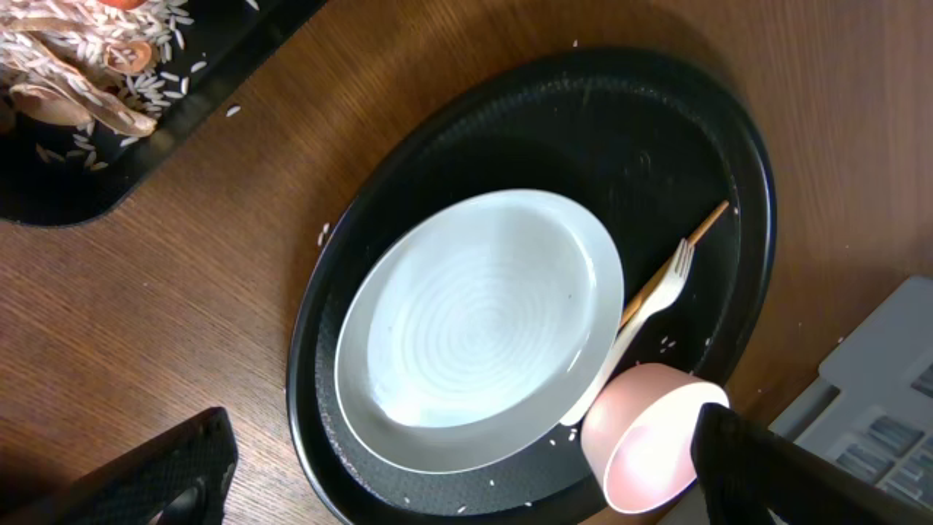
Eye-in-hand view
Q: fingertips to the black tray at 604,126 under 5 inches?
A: no
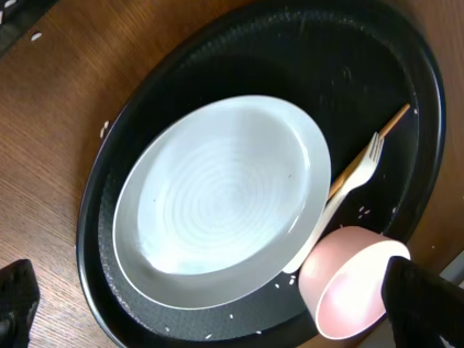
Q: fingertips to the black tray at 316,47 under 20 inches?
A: yes
